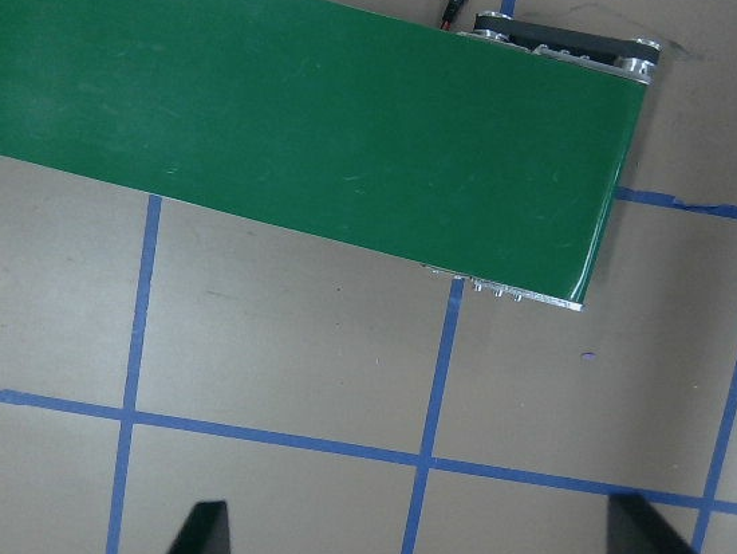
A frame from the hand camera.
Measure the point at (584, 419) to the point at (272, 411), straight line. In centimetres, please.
I'd say 25.5 centimetres.
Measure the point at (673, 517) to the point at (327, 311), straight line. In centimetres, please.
I'd say 33.6 centimetres.
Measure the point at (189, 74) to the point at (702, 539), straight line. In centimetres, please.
I'd say 54.5 centimetres.
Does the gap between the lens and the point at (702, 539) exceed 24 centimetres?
Yes
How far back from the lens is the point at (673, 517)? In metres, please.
Close to 0.515 metres.
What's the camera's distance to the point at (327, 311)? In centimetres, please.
49.4 centimetres.
